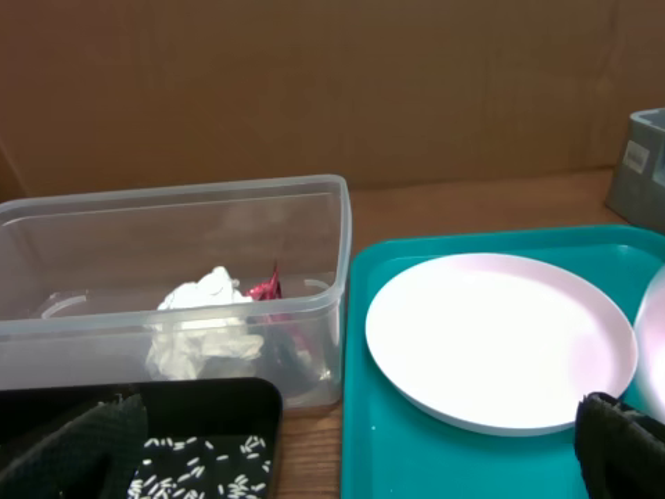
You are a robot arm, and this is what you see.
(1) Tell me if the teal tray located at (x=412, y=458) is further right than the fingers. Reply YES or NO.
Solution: YES
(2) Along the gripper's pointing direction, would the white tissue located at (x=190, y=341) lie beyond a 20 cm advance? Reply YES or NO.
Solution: NO
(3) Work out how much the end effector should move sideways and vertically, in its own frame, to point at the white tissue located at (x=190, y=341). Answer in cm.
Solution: 9.6 cm left and 8.5 cm down
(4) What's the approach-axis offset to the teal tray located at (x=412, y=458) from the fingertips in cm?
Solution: 11.2 cm
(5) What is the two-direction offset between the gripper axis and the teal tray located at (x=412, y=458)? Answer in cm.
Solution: 2.9 cm right and 15.3 cm down
